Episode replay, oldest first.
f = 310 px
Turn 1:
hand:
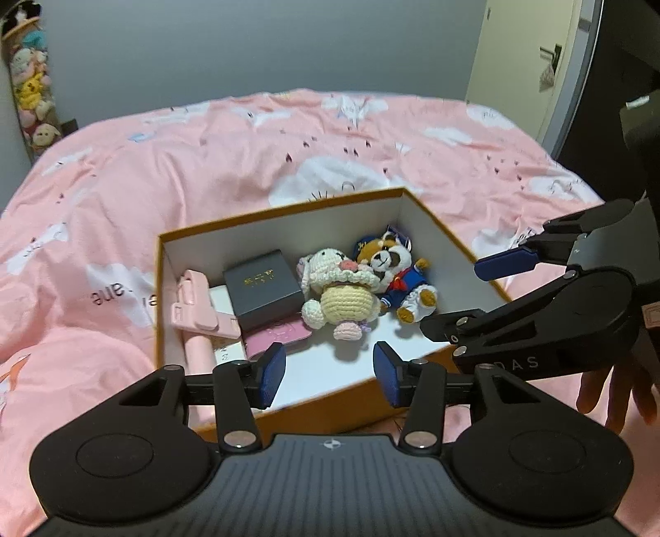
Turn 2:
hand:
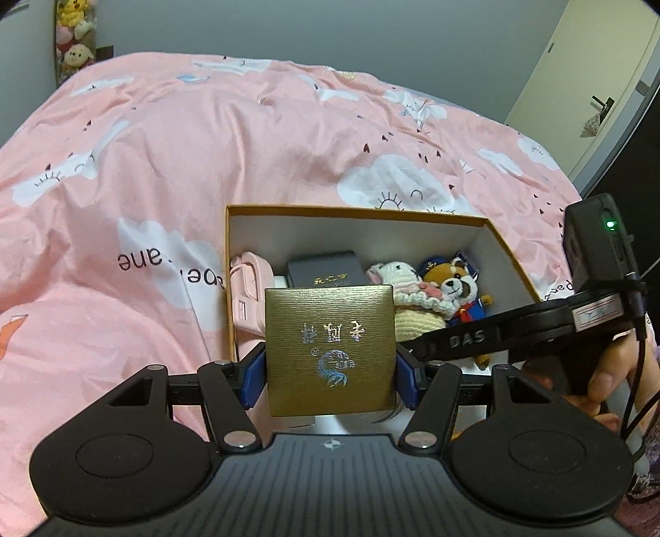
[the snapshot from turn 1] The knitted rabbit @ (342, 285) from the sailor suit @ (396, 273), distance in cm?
8.4
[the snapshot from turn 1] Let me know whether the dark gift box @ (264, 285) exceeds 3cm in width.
yes
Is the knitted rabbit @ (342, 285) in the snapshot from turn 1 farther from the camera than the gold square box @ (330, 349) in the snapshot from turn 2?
yes
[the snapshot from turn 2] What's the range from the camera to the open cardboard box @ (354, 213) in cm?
28.2
